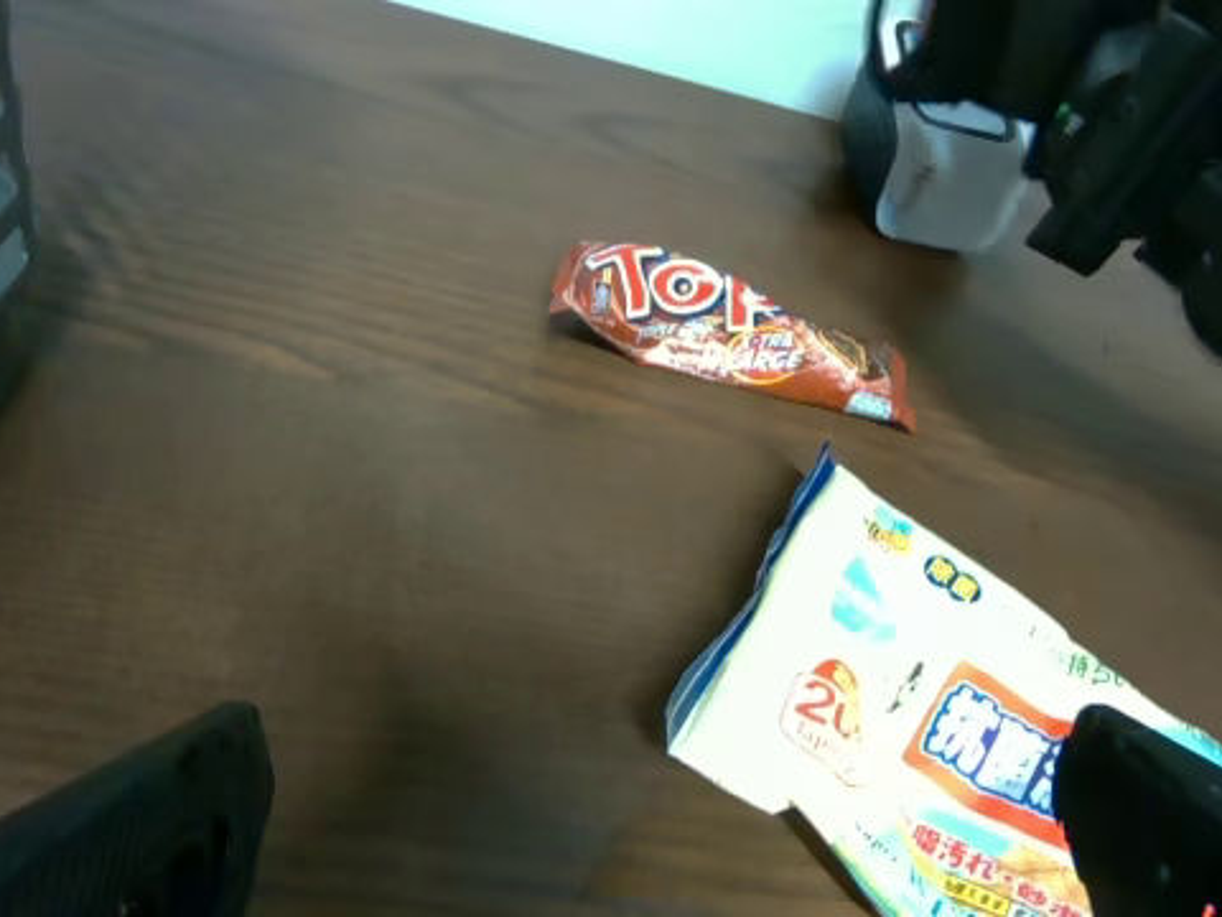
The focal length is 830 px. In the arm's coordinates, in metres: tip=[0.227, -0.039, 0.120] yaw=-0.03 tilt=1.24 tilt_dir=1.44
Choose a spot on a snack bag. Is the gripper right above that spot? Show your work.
Snack bag: pixel (955, 739)
Going straight down, the gripper lands: below the image
Error right in the image ≈ 0.117 m
Error up in the image ≈ 0.063 m
Image right, in the arm's axes = (cos(yaw), sin(yaw)) = (cos(-0.03), sin(-0.03)) = (1.000, -0.030)
Image up, in the arm's axes = (-sin(yaw), cos(yaw)) = (0.030, 1.000)
Move = error right × image right + error up × image up = 0.117 × (1.000, -0.030) + 0.063 × (0.030, 1.000) = (0.119, 0.059) m
Goal = tip + move = (0.227, -0.039) + (0.119, 0.059) = (0.346, 0.020) m
Length of the move = √(0.119² + 0.059²) = 0.133 m
Lined up (within 0.02 m)? 0.133 ≥ 0.02, so no
